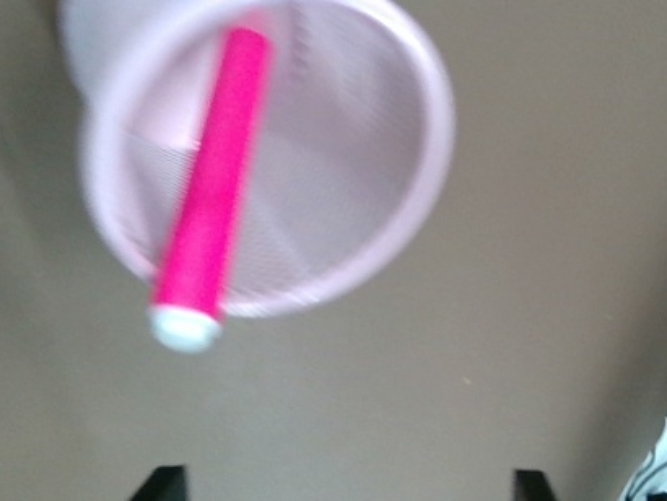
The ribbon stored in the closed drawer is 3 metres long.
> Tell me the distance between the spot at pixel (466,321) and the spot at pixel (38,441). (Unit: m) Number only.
0.240
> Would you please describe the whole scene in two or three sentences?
A bright pink, pen-like stick with a pale end rests across the rim of a white mesh container on a plain greyish-brown surface. Two dark gripper tips show at the bottom edge, and part of a light item with dark lines is visible in the lower right corner. The picture is rather blurry.
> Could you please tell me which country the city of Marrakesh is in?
Marrakesh is in Morocco.
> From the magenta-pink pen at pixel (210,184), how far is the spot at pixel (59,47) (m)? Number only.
0.107
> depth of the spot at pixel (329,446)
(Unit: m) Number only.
0.404
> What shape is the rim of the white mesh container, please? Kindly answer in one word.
Round
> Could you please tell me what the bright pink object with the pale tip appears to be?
A pen or marker
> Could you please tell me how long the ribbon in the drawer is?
The ribbon in the drawer is 3 metres long.
